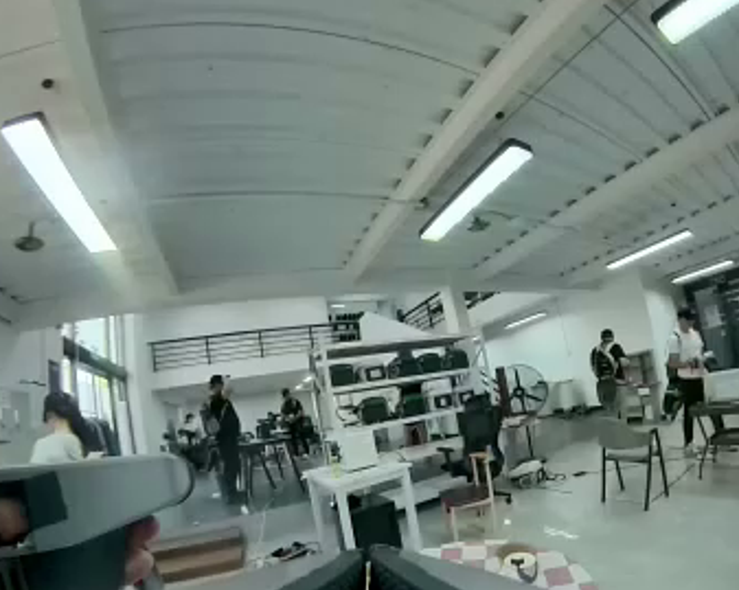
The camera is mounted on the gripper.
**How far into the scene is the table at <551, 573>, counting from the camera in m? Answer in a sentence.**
The camera is 0.55 meters from the table at <551, 573>.

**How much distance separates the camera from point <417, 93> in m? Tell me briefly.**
About 1.88 meters from the camera.

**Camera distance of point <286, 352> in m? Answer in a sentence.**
It's roughly 5.94 meters from the lens.

